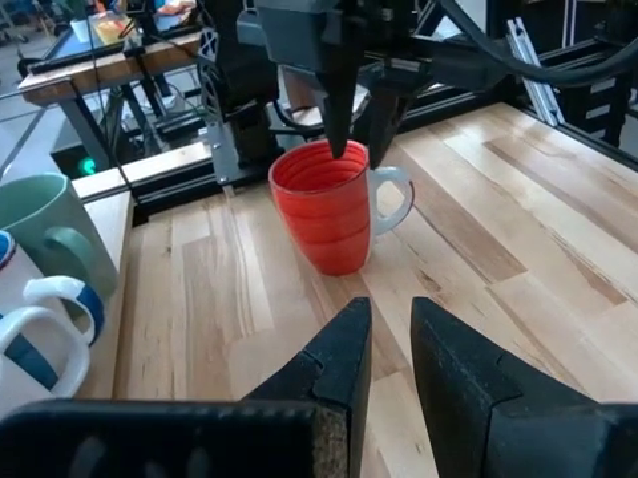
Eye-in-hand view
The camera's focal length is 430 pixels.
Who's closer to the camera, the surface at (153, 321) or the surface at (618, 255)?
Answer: the surface at (618, 255)
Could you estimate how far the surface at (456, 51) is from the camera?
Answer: 243mm
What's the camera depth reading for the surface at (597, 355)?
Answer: 283mm
